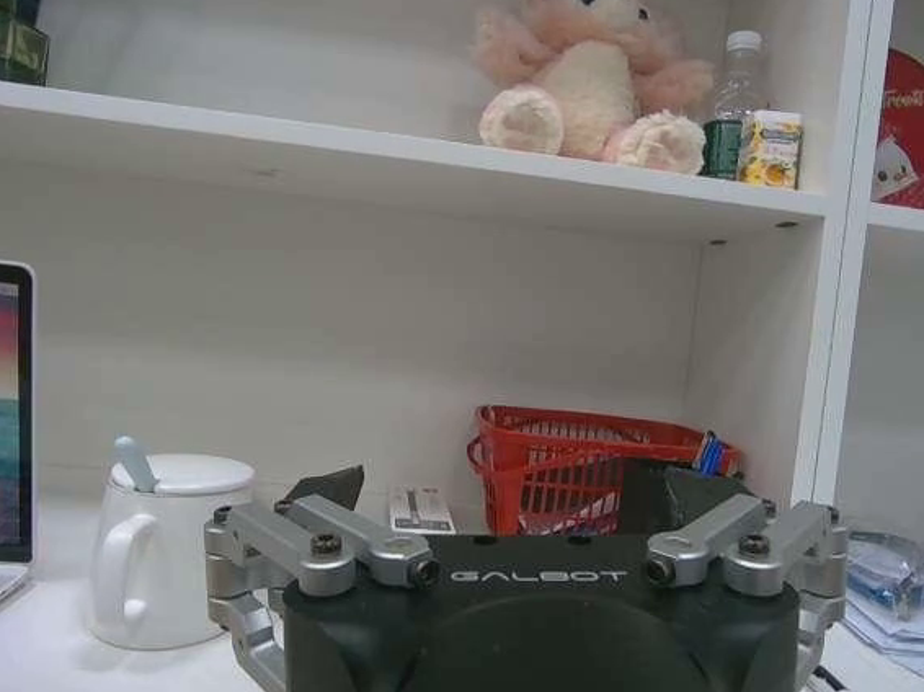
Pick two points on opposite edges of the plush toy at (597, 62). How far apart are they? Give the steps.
Physical size ≈ 23.2 cm
Edges: (476, 46), (710, 78)
Size in the image = √((710 - 476)² + (78 - 46)²) = 236 px
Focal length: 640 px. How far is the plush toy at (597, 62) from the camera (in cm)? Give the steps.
Distance from the camera = focal length · physical size / size in the image = 640 · 23.2 / 236 = 62.9 cm
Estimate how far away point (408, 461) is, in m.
0.732
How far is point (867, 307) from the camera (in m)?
0.782
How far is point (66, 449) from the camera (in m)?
0.699
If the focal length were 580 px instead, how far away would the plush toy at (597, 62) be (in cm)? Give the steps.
Distance from the camera = focal length · physical size / size in the image = 580 · 23.2 / 236 = 57.0 cm
